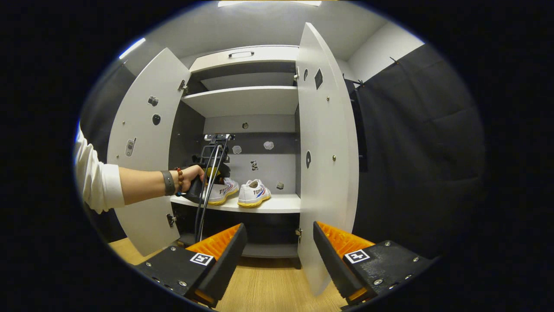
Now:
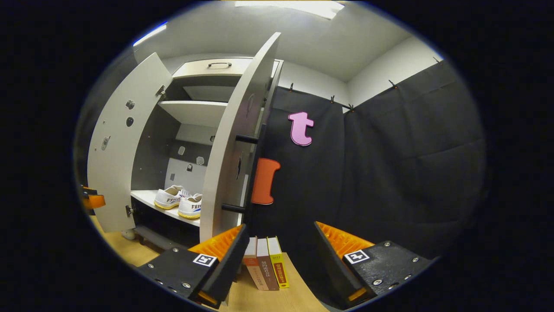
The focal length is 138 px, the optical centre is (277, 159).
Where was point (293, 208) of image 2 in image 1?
hidden
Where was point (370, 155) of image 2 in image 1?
[390, 123]
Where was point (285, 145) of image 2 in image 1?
hidden
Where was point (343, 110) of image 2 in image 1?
[355, 85]
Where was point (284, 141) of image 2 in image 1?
hidden
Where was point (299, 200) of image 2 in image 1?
hidden
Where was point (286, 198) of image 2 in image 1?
hidden
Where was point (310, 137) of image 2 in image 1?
hidden
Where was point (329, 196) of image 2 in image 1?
[363, 165]
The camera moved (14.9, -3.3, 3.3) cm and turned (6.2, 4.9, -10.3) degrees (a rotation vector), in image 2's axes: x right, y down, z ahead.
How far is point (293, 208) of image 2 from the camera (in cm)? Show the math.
In image 1: hidden, so can't triangulate
Depth by eye ≈ 76.4 cm
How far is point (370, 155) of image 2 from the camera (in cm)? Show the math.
In image 1: (390, 123)
Lens distortion: too large to triangulate
Depth by eye ≈ 72.4 cm
